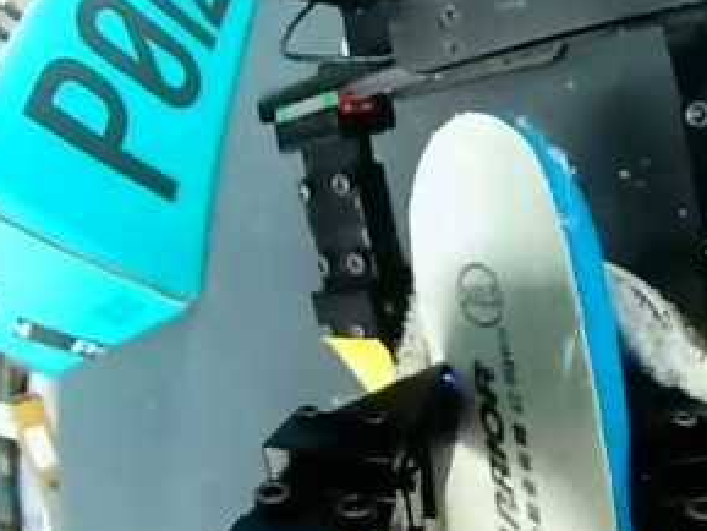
Q: Estimate, in the real 3D scene, the distance from the point at column 179, row 172 to the point at column 223, row 304. (Unit: mm) Leave out the unit.
A: 90
Q: At what distance from the camera does the point at column 541, row 451 appear, in mm? Leave out the unit.
A: 87
Q: How much distance separates the camera from the point at column 576, row 236, in mm? Leave out the unit.
A: 82
Q: Let me know the depth of the point at column 375, row 263. (Unit: mm) Leave out the unit.
A: 132
Q: Taking 700 mm as the threshold, is the point at column 179, row 172 beyond it from the camera? (yes/no)
A: no
Q: Which is at less depth: the point at column 238, row 157 or the point at column 426, row 434?
A: point at column 426, row 434
Q: How far from the camera would you say the point at column 223, row 304 is, in mm? Leave out the unit.
A: 251
